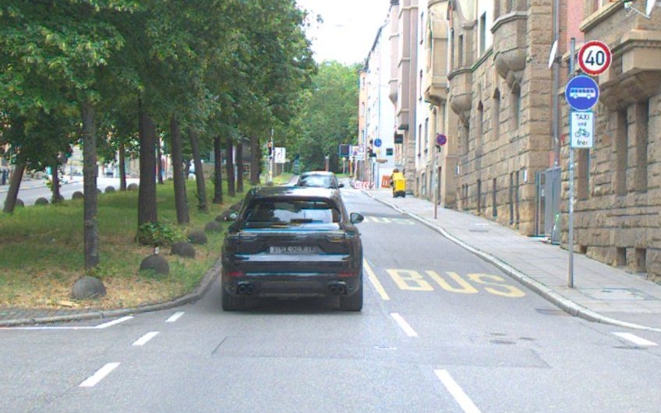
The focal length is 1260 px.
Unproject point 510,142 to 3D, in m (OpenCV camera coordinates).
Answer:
(5.88, -1.99, 40.95)

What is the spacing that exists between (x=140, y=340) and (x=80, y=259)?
24.5 ft

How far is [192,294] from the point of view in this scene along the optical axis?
762 inches

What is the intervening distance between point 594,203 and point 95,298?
47.7ft

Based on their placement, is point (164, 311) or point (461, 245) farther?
point (461, 245)

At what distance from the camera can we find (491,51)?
45292 mm

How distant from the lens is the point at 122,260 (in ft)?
72.4

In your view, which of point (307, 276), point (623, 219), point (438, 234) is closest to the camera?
point (307, 276)

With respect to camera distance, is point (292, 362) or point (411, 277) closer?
point (292, 362)

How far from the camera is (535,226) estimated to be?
3708 cm

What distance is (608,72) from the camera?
25.2 meters

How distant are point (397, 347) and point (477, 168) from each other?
35763 mm

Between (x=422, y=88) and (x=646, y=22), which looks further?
(x=422, y=88)

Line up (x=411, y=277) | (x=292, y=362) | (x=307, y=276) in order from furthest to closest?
(x=411, y=277), (x=307, y=276), (x=292, y=362)

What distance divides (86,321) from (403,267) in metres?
10.7

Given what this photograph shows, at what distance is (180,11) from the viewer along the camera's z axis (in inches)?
775

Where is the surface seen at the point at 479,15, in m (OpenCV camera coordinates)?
(5.85, -7.14, 49.12)

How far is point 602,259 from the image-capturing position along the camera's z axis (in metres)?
27.8

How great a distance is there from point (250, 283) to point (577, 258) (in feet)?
44.1

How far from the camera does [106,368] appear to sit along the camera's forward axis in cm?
1108

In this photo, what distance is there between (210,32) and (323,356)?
781 centimetres

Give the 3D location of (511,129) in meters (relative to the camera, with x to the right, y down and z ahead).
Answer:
(5.88, -2.38, 40.84)

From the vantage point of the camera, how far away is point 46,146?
23991mm
